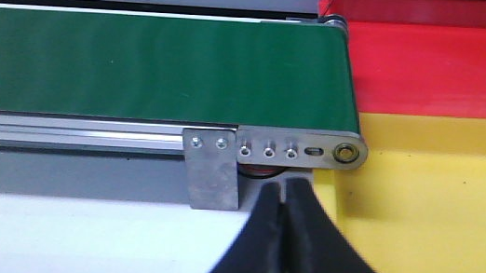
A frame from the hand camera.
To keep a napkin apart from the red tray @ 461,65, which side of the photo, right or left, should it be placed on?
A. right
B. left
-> B.
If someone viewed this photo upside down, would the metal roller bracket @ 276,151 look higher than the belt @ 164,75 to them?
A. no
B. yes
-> B.
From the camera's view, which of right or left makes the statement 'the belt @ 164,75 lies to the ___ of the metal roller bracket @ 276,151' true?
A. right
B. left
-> B.
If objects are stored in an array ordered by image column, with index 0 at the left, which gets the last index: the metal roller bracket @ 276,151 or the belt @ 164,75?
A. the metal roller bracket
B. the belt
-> A.
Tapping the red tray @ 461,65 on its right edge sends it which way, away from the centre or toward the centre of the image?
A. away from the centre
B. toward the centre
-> B.
